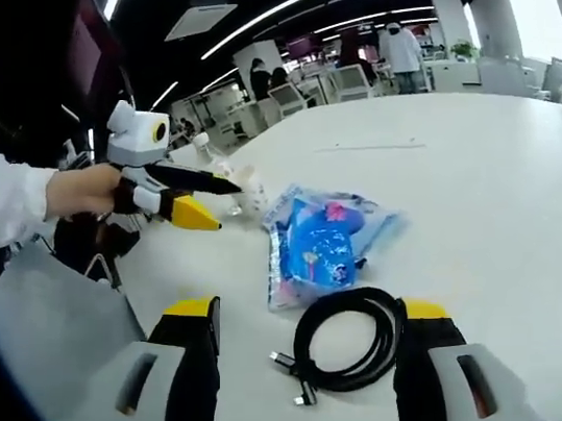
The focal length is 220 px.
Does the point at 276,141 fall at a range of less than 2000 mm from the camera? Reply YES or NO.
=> YES
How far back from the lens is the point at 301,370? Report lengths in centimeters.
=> 15.2 cm
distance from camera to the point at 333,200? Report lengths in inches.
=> 13.8 in
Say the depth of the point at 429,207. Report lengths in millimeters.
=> 253 mm
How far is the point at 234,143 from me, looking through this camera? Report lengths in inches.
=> 190.9 in
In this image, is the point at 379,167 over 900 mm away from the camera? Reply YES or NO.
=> NO
